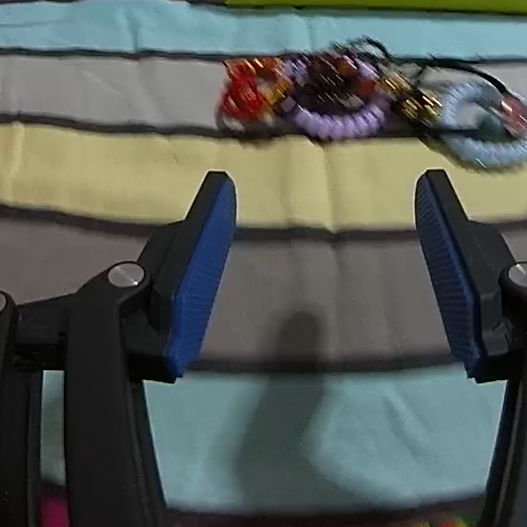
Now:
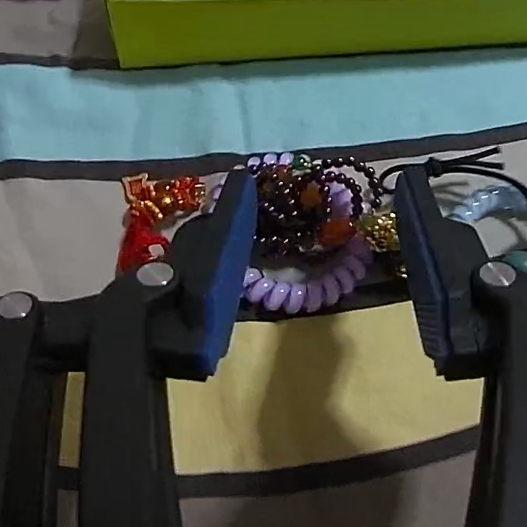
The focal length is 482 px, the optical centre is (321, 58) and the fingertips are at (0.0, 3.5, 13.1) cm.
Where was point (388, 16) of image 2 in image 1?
out of view
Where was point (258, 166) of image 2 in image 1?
[315, 55]
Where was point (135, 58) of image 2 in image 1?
out of view
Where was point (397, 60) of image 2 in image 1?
[423, 14]
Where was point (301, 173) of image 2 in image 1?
[339, 53]
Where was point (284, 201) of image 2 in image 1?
[330, 70]
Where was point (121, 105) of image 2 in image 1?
[224, 24]
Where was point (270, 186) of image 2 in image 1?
[320, 64]
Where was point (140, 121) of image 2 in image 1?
[238, 33]
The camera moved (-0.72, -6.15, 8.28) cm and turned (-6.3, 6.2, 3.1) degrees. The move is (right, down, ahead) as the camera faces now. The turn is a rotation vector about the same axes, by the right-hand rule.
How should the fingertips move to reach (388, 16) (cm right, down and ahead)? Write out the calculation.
In image 1: out of view, so can't triangulate
Depth by eye ~ 18.7 cm
Right of the camera = (x - centre x) * depth / focal length = (388 - 321) * 18.7 / 482 = 2.6 cm
Down from the camera = (y - centre y) * depth / focal length = (16 - 58) * 18.7 / 482 = -1.6 cm
Offset = (right, down, depth) - fingertips = (2.6, -1.6, 18.7) - (0.0, 3.5, 13.1) = (2.6, -5.1, 5.6) cm
Between the fingers? no
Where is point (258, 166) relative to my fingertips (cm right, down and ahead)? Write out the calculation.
In image 1: (315, 55)
Lens distortion: small
With the camera's turn undone = (315, 55) rotated by (6.3, -6.2, -3.1) degrees = (261, 3)
Shift in y = 3 - 166 = -163 px
Pixels from centre = 3 - 58 = -55 px
Depth = (focal length * move down - pixels from centre * move ahead) / shift = (482 * (-6.15) - (-55) * 8.28) / (-163) = (-2964.3 - (-455.4)) / (-163) = -2508.9 / (-163) = 15.4 cm
Right of the camera = (x - centre x) * depth / focal length = (258 - 321) * 15.4 / 482 = -2.0 cm
Down from the camera = (y - centre y) * depth / focal length = (166 - 58) * 15.4 / 482 = 3.5 cm
Offset = (right, down, depth) - fingertips = (-2.0, 3.5, 15.4) - (0.0, 3.5, 13.1) = (-2.0, 0.0, 2.3) cm
Between the fingers? no
